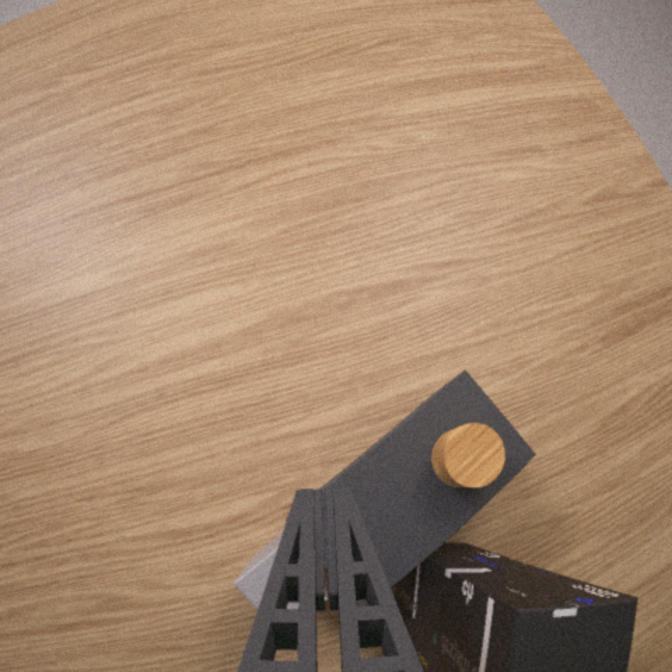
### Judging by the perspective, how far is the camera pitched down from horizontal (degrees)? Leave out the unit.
73

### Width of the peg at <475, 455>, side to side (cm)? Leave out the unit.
2.8

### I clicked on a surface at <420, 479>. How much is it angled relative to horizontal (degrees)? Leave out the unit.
0

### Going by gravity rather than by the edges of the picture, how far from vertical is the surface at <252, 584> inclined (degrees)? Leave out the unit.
90

